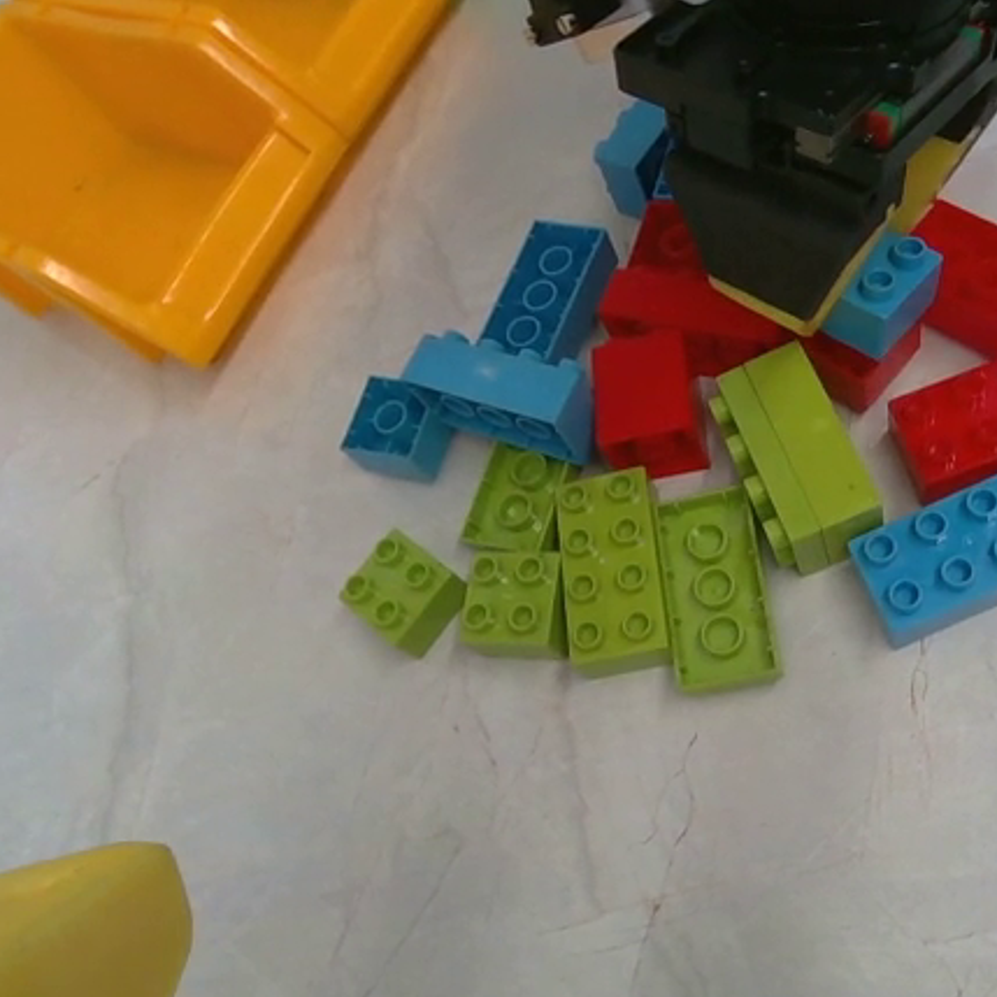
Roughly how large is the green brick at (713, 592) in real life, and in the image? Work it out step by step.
Actual size ≈ 6.4 cm
Edges: (696, 496), (731, 686)
Size in the image = sqrt((731 - 696)^2 + (686 - 496)^2) = 193 px
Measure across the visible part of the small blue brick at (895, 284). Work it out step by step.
Actual size ≈ 3.5 cm
Edges: (855, 347), (924, 242)
Size in the image = sqrt((924 - 855)^2 + (347 - 242)^2) = 126 px
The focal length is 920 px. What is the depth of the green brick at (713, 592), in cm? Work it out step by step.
Depth = focal length * actual size / size in the image = 920 * 6.4 / 193 = 30.5 cm
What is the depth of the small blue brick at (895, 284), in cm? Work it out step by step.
Depth = focal length * actual size / size in the image = 920 * 3.5 / 126 = 25.6 cm
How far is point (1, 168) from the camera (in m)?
0.430
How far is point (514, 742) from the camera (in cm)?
29.9
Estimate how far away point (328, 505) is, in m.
0.357
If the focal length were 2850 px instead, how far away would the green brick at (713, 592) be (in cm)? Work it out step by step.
Depth = focal length * actual size / size in the image = 2850 * 6.4 / 193 = 94.5 cm
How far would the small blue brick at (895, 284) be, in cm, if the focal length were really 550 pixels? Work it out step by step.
Depth = focal length * actual size / size in the image = 550 * 3.5 / 126 = 15.3 cm
